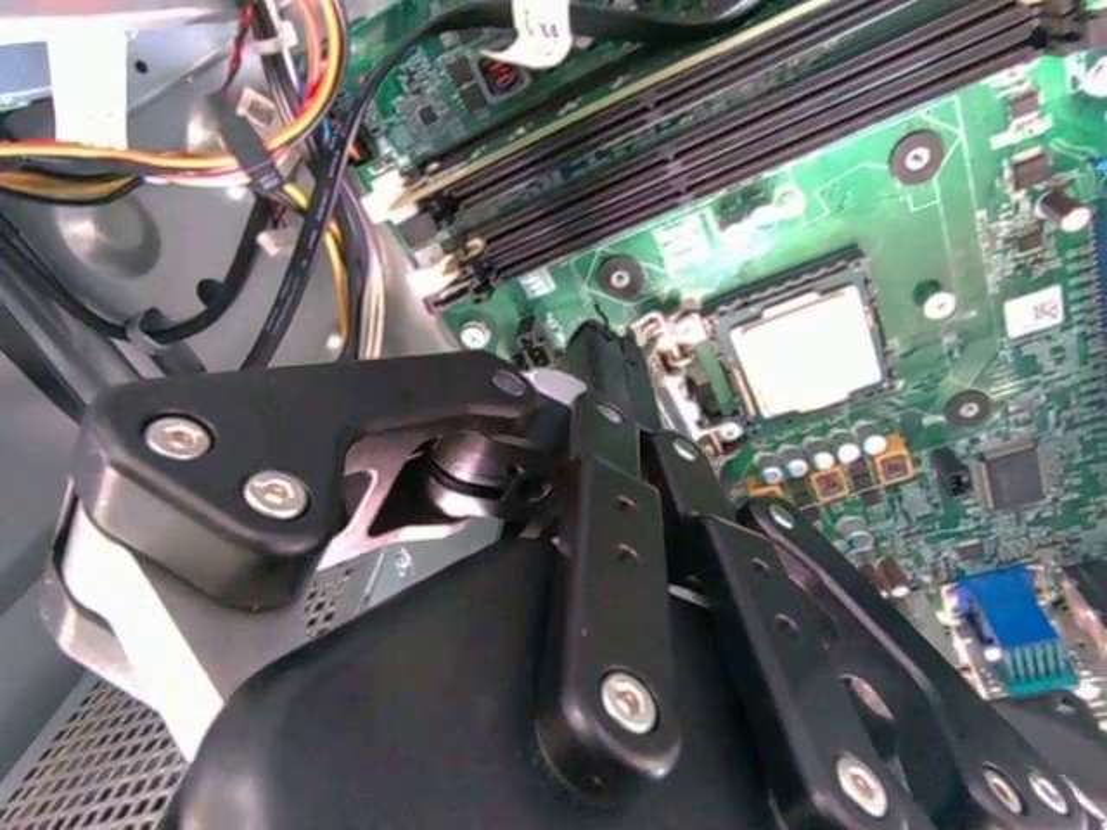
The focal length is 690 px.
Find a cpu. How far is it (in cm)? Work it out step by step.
Location: (805, 351)
Endpoints: (744, 379), (871, 328)
Size in the image = sqrt((871 - 744)^2 + (379 - 328)^2) = 137 px
Real size: about 3.5 cm
Distance = focal length * real size / size in the image = 690 * 3.5 / 137 = 17.6 cm
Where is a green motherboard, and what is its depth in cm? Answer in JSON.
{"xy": [900, 227], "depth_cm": 16.9}
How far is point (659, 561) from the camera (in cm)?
8.5
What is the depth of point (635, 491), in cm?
9.7
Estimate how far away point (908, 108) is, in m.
0.149
